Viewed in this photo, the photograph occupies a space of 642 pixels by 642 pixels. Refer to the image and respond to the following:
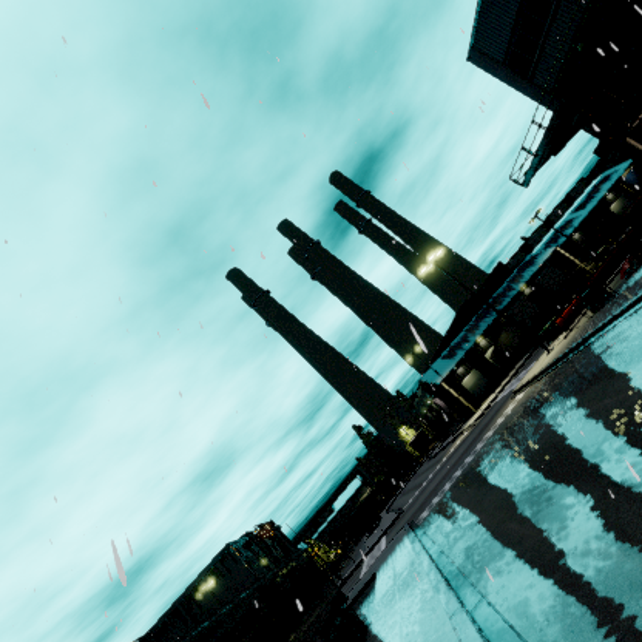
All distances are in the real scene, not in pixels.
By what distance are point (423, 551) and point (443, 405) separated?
173 feet

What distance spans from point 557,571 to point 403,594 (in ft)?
30.1

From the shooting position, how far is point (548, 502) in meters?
10.0

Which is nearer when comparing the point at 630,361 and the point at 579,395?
the point at 630,361

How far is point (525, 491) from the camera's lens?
12.3m

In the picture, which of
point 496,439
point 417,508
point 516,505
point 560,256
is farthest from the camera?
point 560,256

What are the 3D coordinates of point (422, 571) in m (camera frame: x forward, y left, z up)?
(15.20, -3.24, -7.69)

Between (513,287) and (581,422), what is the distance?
54.6 meters

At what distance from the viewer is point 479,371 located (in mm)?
64216

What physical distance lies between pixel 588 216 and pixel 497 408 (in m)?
51.9

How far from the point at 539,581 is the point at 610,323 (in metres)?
14.6

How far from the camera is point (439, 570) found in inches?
529

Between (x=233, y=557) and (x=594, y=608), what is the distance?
83653 millimetres

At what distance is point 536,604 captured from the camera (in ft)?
23.4

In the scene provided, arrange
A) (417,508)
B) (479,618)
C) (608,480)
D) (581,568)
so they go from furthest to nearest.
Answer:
(417,508)
(479,618)
(608,480)
(581,568)

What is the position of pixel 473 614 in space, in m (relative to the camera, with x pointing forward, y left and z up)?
(8.97, -2.85, -5.35)

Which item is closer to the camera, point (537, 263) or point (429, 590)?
point (429, 590)

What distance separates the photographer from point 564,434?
13.1 m

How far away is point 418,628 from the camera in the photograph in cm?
1072

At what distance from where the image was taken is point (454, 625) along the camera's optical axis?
8.67 m

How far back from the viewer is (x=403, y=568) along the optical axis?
19.0 m

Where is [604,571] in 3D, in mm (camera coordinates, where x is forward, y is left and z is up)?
(6041, -3607, -3145)

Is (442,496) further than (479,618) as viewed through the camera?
Yes
